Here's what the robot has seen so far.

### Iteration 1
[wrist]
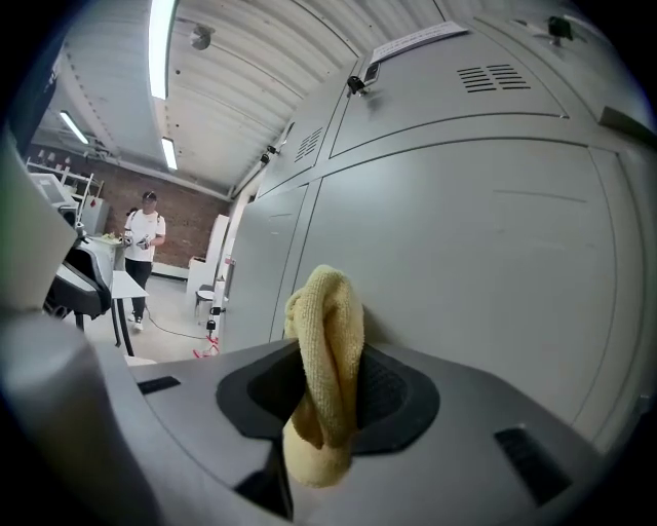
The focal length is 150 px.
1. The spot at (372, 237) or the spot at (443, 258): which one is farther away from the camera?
the spot at (372, 237)
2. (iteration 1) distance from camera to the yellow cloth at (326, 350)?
3.0 inches
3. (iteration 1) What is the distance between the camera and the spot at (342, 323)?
3.2 inches

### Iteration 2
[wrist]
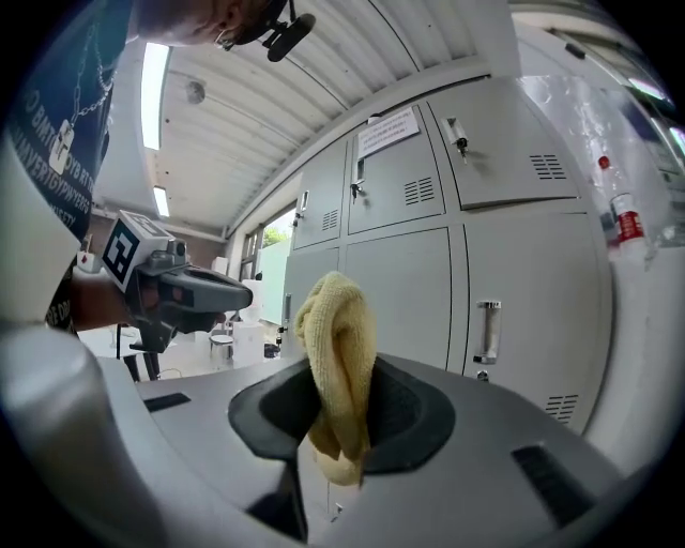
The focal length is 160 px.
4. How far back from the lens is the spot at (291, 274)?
23.3 inches
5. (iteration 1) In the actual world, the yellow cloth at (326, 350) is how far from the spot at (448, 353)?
2.7 inches
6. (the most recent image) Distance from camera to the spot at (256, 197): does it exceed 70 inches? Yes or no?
yes
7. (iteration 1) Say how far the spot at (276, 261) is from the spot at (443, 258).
8.1 inches
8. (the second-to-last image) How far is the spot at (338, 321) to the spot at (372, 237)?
2.8 inches
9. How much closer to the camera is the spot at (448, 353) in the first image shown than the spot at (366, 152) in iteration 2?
15.5 inches
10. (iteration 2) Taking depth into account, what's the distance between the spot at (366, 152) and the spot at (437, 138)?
9.0 inches
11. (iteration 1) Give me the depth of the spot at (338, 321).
3.3 inches
